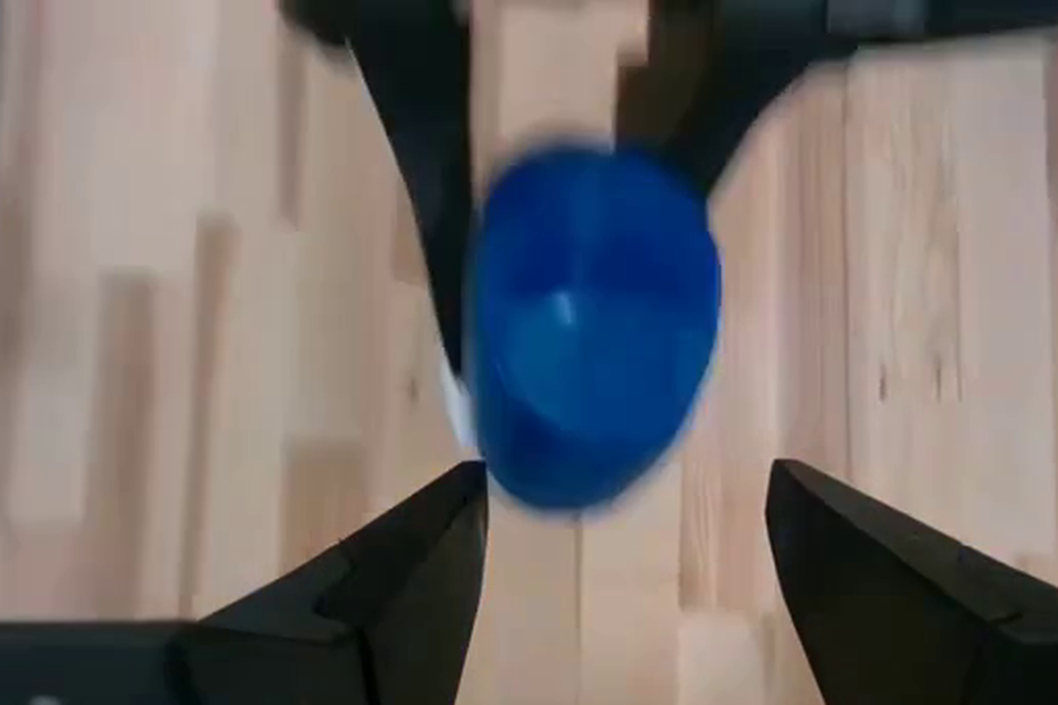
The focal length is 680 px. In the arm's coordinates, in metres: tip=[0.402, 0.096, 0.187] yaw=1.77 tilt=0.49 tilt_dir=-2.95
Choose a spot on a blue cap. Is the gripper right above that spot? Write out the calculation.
Blue cap: at (592, 321)
Where the gripper would land: (595, 471)
Offset right in the picture ~ -0.008 m
Offset up in the picture ~ 0.025 m
Picture right, in the arm's axes = (cos(yaw), sin(yaw)) = (cos(1.77), sin(1.77)) = (-0.198, 0.980)
Picture up, in the arm's axes = (-sin(yaw), cos(yaw)) = (-0.980, -0.198)
Move = offset right * picture right + offset up * picture up = -0.008 * (-0.198, 0.980) + 0.025 * (-0.980, -0.198) = (-0.023, -0.013) m
Target = tip + move = (0.402, 0.096) + (-0.023, -0.013) = (0.379, 0.083) m
Length of the move = sqrt((-0.023)**2 + (-0.013)**2) = 0.026 m
Lined up (within 0.02 m)? 0.026 >= 0.02, so no
